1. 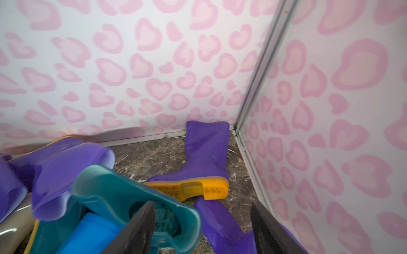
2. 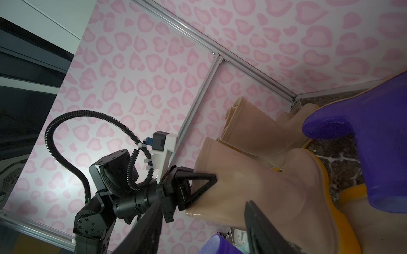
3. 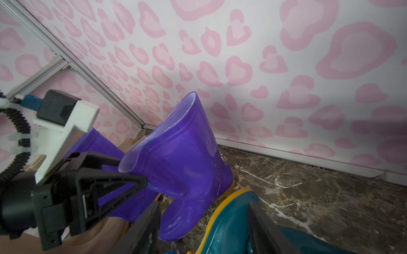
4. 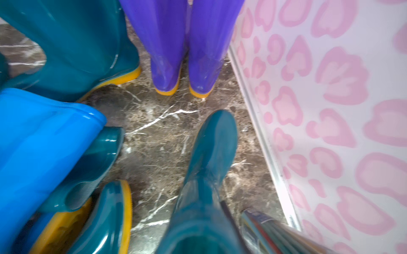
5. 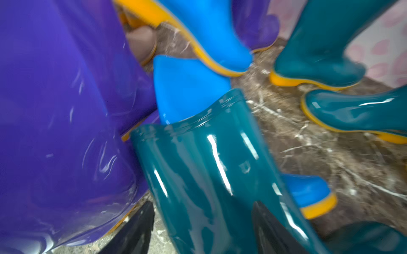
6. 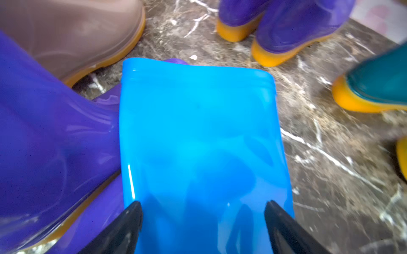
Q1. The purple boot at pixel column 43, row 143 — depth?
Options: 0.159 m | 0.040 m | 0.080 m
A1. 0.080 m

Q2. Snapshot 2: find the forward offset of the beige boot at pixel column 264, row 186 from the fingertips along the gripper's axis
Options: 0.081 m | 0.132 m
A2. 0.132 m

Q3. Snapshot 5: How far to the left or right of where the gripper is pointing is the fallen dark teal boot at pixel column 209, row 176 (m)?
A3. Right by 0.009 m.

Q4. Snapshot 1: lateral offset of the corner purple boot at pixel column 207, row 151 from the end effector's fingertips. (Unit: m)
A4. Right by 0.014 m.

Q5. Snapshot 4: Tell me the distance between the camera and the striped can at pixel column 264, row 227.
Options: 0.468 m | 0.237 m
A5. 0.237 m

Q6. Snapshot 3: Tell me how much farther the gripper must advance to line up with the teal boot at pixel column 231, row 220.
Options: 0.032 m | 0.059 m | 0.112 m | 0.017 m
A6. 0.112 m

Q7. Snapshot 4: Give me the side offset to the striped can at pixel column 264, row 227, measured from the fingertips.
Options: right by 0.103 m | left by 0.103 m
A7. right by 0.103 m

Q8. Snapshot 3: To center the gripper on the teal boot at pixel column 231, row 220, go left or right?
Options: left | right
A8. right

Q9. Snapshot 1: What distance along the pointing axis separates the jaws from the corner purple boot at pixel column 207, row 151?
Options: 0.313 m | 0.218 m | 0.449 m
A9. 0.313 m

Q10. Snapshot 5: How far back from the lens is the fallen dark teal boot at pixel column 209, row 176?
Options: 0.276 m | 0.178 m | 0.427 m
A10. 0.178 m

